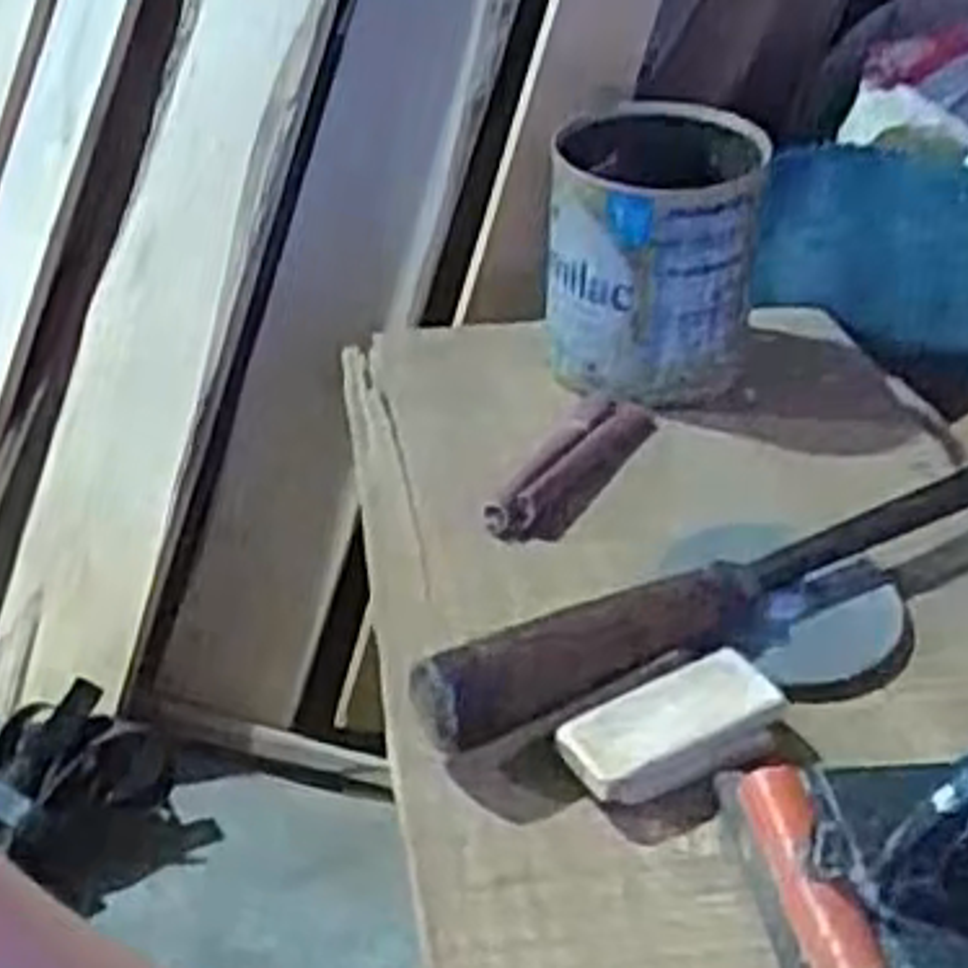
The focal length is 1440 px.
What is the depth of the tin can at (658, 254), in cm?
70.3
